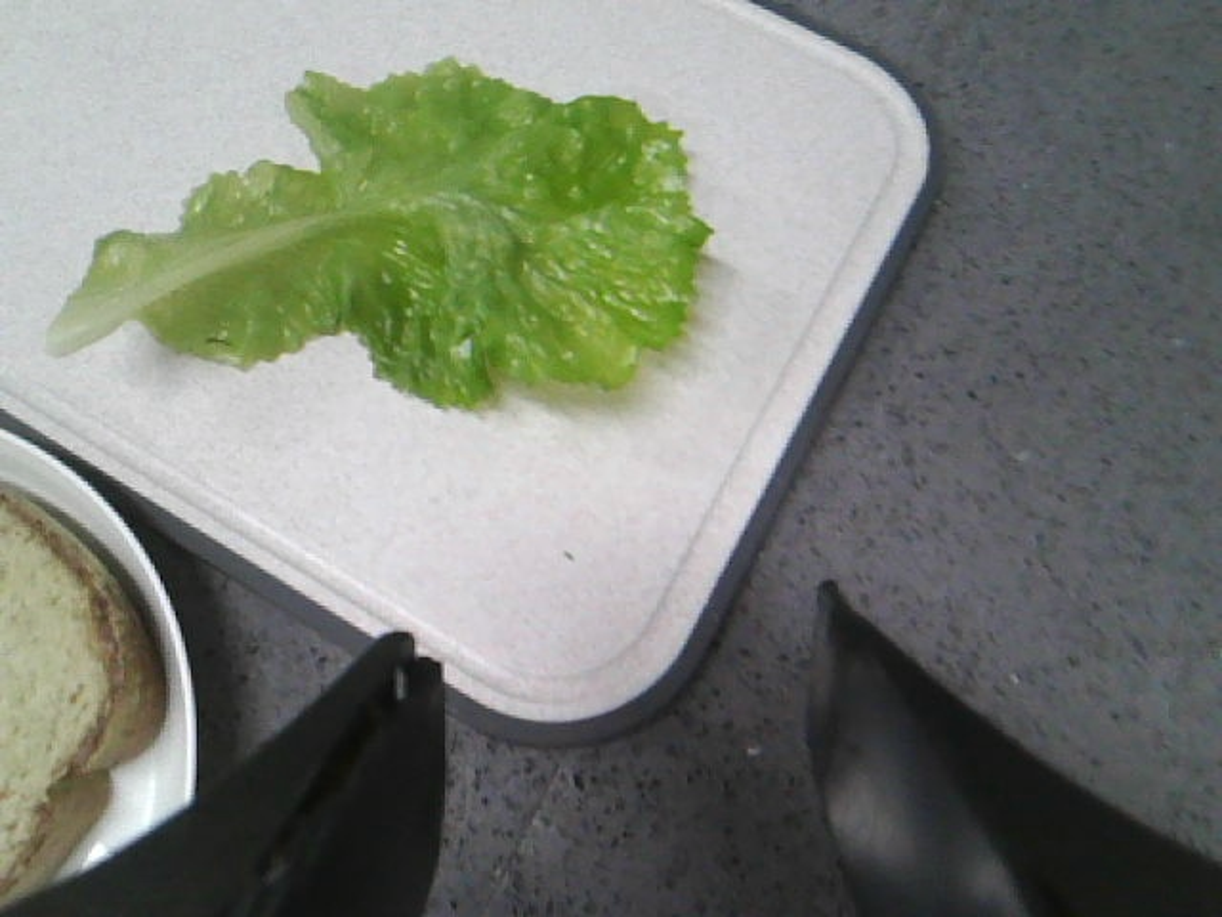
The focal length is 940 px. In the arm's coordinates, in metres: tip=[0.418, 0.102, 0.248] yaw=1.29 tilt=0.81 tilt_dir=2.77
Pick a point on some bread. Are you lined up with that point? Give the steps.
Bread: pixel (83, 679)
Where the gripper would land if lowered vertically: (581, 789)
Gap right in the picture ≈ -0.110 m
Gap up in the picture ≈ 0.023 m
Picture right, in the arm's axes = (cos(yaw), sin(yaw)) = (cos(1.29), sin(1.29)) = (0.277, 0.961)
Picture up, in the arm's axes = (-sin(yaw), cos(yaw)) = (-0.961, 0.277)
Move = gap right · picture right + gap up · picture up = -0.110 · (0.277, 0.961) + 0.023 · (-0.961, 0.277) = (-0.053, -0.099) m
New position = tip + move = (0.418, 0.102) + (-0.053, -0.099) = (0.365, 0.003) m
Length of the move = √((-0.053)² + (-0.099)²) = 0.112 m
Lined up (within 0.02 m)? 0.112 ≥ 0.02, so no
